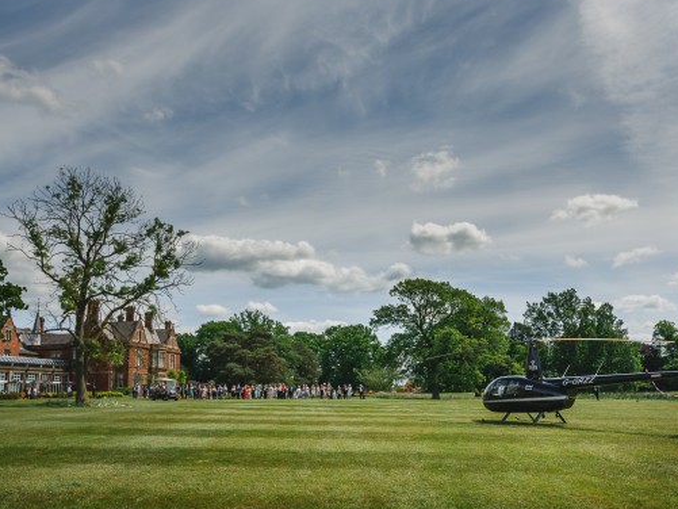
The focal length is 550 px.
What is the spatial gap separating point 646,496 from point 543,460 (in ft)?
11.1

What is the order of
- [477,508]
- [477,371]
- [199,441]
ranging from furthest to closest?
[477,371], [199,441], [477,508]

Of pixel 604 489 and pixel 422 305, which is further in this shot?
pixel 422 305

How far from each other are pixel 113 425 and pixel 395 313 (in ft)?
180

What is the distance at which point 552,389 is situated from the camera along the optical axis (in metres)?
22.5

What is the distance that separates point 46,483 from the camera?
32.6 feet

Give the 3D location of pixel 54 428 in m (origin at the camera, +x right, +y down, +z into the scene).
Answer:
(-9.97, 6.12, 19.11)

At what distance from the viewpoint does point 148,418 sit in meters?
23.6

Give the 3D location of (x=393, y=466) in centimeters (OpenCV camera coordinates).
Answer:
(117, 458, 1171)

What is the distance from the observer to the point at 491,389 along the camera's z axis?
79.4 ft

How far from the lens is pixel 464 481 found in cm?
1025

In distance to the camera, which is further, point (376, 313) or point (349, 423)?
point (376, 313)

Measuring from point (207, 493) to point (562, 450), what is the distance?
31.8ft

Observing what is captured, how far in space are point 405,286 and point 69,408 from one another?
46.6 metres

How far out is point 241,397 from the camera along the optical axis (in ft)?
193

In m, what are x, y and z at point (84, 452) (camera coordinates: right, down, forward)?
(-6.31, 4.93, 13.49)

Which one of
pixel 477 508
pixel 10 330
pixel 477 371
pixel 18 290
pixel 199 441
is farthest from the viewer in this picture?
pixel 10 330

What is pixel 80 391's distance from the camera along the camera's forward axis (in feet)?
124

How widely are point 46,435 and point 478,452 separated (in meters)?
13.0

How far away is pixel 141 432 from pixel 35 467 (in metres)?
6.50

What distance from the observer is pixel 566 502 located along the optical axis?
28.7ft

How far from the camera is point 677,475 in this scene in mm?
10996

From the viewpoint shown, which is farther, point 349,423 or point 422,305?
point 422,305
